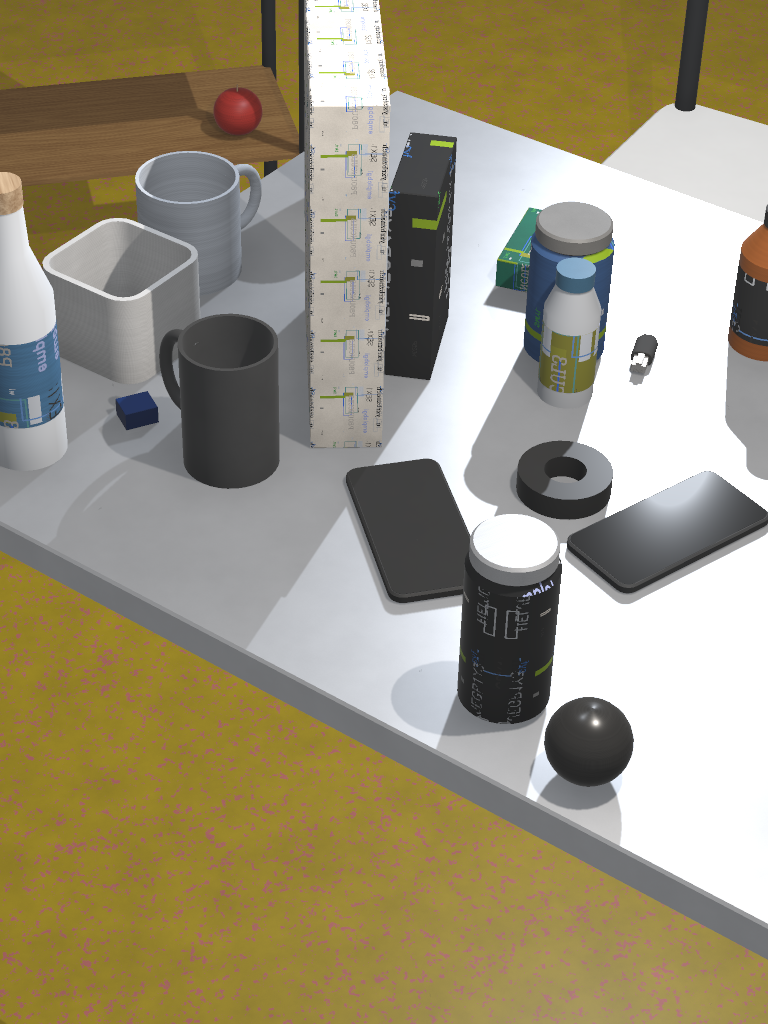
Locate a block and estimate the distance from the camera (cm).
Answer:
[137,410], 162.9 cm

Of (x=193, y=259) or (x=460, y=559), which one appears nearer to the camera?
(x=460, y=559)

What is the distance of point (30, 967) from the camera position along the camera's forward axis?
7.508ft

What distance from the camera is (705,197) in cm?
267.7

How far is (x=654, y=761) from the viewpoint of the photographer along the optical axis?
1.371 m

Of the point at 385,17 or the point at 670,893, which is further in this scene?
the point at 385,17

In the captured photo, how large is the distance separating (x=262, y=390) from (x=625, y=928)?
3.420 feet

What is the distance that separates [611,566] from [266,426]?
0.899 feet

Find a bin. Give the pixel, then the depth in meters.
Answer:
(122, 323), 1.644 meters

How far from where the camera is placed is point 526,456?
62.50 inches

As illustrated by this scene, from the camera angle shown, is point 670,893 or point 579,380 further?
point 579,380

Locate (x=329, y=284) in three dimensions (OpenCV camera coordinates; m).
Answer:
(-0.039, -0.164, 1.527)

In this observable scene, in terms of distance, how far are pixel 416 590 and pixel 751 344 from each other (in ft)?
1.343

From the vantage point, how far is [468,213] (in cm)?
189.3

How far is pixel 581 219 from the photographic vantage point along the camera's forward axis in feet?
5.419

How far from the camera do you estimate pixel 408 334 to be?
1669 mm

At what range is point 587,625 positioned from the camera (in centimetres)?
147.1

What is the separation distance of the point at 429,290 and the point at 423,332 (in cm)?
4.0

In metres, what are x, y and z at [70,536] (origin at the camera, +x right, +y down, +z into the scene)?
(-0.227, 0.018, 1.534)
